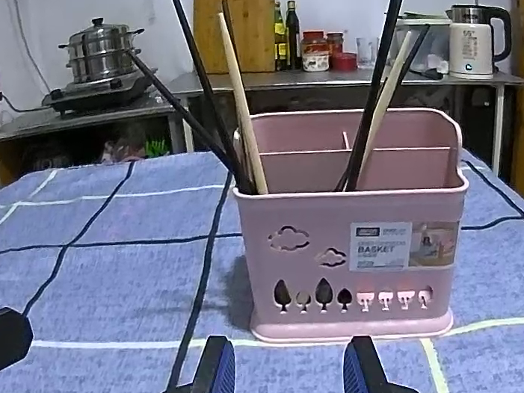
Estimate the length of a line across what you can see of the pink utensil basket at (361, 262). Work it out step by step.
Physical size ~ 13.6 cm
Edges: (241, 229), (459, 220)
Apparent size = sqrt((459 - 241)**2 + (229 - 220)**2) = 218 px
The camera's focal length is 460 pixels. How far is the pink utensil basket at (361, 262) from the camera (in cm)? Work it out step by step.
Depth = focal length * physical size / apparent size = 460 * 13.6 / 218 = 28.7 cm
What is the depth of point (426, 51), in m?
1.464
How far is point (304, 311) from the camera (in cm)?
31.2
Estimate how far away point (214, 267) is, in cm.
40.8
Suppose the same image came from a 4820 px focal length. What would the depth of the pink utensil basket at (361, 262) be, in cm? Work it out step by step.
Depth = focal length * physical size / apparent size = 4820 * 13.6 / 218 = 300.7 cm
